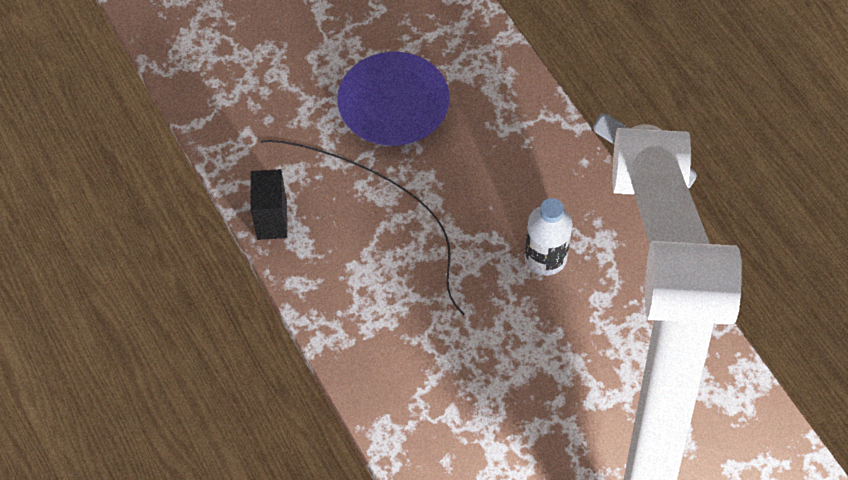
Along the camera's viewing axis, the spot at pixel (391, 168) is 2.1 metres out.
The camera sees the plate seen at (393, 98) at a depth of 2.2 metres.
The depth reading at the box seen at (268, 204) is 2.0 metres.
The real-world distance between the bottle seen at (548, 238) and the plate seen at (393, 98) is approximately 0.4 metres.
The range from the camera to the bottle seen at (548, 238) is 2.0 metres.
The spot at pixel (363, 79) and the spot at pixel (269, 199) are 0.3 metres apart.
